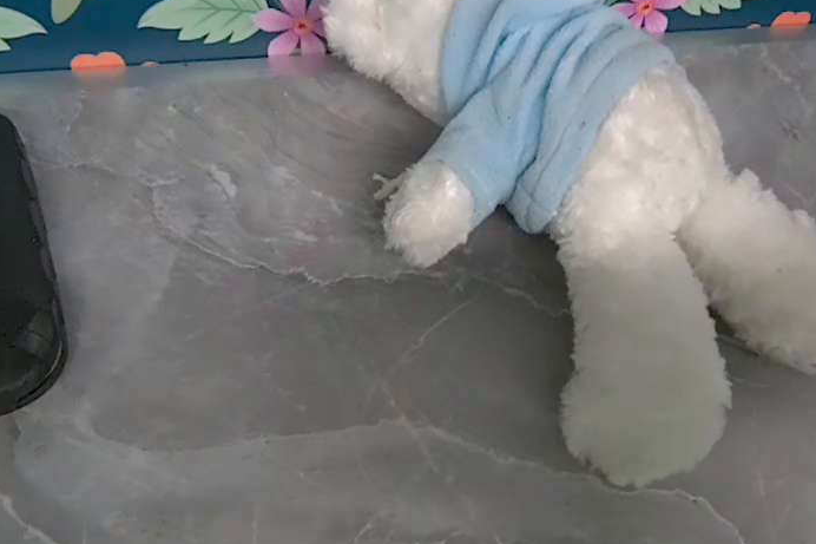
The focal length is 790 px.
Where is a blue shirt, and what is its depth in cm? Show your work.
Location: (543, 53)
Edges: (447, 26), (595, 136)
Apparent size = sqrt((595 - 447)^2 + (136 - 26)^2) = 184 px
Physical size: about 9.2 cm
Distance from the camera = focal length * physical size / apparent size = 790 * 9.2 / 184 = 39.5 cm
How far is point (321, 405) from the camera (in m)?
0.38
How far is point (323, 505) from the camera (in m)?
0.35
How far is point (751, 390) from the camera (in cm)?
40.9
